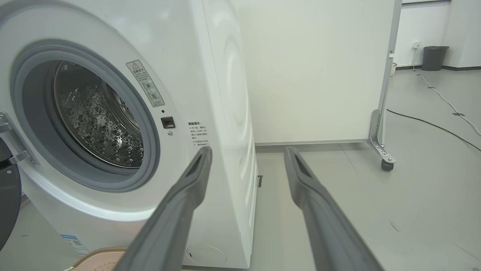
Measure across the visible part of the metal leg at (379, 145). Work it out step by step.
Actual span ≈ 26.9 cm
Edge pixels: (371, 118), (387, 170)
Apparent span = sqrt((387 - 371)^2 + (170 - 118)^2) = 54 px
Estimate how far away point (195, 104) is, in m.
0.299
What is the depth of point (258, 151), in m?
1.167
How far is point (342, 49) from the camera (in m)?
0.775
